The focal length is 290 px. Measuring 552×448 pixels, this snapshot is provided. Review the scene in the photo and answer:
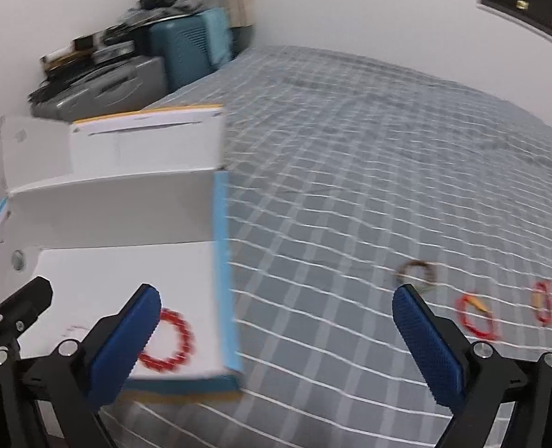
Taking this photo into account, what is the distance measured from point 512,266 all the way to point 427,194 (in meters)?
0.22

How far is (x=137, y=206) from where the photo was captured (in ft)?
1.11

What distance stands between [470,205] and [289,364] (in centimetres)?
46.9

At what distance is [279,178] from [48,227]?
401 millimetres

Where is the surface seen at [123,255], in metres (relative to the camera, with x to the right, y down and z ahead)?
(-0.218, 0.047, 0.370)

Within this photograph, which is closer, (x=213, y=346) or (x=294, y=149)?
(x=213, y=346)

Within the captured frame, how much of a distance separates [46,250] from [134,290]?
0.646ft

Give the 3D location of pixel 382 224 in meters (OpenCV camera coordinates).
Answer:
(0.166, 0.002, 0.429)

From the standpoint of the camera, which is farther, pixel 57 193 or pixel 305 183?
pixel 305 183

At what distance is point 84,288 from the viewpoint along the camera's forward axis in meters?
0.33

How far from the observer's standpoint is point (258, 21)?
106.7 centimetres

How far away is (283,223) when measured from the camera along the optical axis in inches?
16.87

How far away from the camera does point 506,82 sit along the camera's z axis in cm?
77.0

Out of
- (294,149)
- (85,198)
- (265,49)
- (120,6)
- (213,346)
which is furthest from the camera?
(265,49)

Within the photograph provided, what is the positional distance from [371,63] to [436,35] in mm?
306

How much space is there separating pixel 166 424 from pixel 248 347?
12.6cm

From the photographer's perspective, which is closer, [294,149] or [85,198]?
[85,198]

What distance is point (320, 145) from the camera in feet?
2.04

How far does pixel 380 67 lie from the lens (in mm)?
940

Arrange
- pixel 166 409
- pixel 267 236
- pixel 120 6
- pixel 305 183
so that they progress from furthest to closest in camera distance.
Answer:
pixel 120 6 > pixel 305 183 > pixel 267 236 > pixel 166 409

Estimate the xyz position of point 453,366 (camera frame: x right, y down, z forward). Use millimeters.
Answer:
(49, 41, 62)

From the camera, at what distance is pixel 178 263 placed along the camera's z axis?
14.42 inches

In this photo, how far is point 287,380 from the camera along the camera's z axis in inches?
10.36
